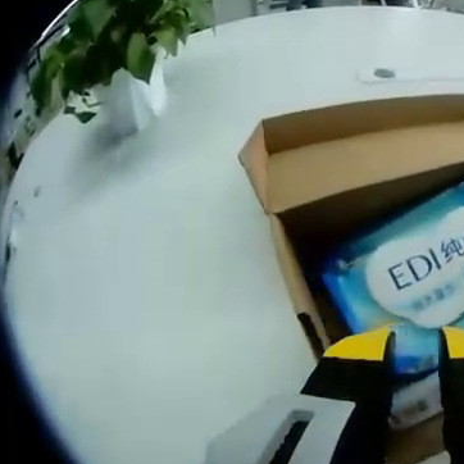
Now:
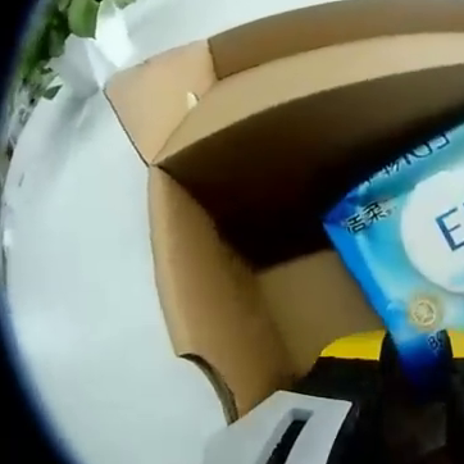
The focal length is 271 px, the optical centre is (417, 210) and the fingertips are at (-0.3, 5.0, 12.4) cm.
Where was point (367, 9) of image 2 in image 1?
[375, 109]
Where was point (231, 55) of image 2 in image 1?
[281, 136]
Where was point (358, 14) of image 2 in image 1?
[369, 113]
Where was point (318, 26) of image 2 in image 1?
[342, 121]
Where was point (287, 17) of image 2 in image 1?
[322, 112]
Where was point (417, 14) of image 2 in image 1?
[411, 111]
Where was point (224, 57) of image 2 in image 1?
[277, 137]
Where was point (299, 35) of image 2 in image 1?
[332, 127]
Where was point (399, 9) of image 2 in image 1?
[397, 108]
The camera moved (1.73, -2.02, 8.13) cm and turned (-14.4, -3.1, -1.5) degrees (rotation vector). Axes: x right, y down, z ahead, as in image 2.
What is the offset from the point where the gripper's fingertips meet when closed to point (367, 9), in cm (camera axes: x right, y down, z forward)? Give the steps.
Same point in image 1: (375, 109)
Lens distortion: too large to triangulate
Depth ≈ 18.1 cm
Right of the camera ≈ -4.3 cm
Down from the camera ≈ -17.1 cm
From the fingertips = (right, down, depth) - fingertips = (-4.3, -17.1, 18.1) - (-0.3, 5.0, 12.4) = (-4.0, -22.1, 5.7) cm
Between the fingers? no
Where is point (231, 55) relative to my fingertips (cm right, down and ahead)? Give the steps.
Same point in image 1: (281, 136)
Lens distortion: too large to triangulate
Depth ≈ 15.0 cm
Right of the camera ≈ -14.8 cm
Down from the camera ≈ -12.3 cm
From the fingertips = (right, down, depth) - fingertips = (-14.8, -12.3, 15.0) - (-0.3, 5.0, 12.4) = (-14.5, -17.3, 2.6) cm
Between the fingers? no
